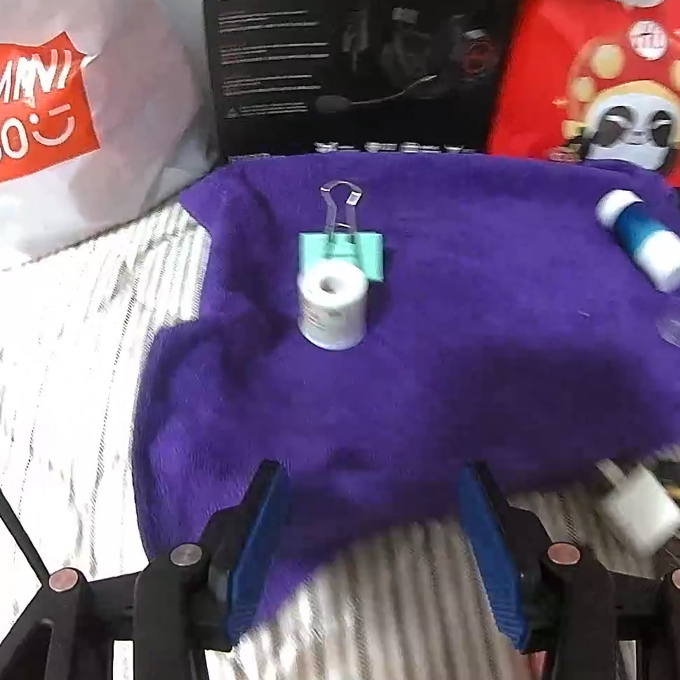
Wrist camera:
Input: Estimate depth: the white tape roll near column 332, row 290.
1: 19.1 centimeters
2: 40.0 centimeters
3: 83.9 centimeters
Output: 1
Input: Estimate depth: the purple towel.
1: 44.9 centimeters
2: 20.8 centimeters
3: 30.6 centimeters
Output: 2
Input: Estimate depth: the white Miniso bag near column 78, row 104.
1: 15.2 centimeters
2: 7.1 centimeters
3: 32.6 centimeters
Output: 1
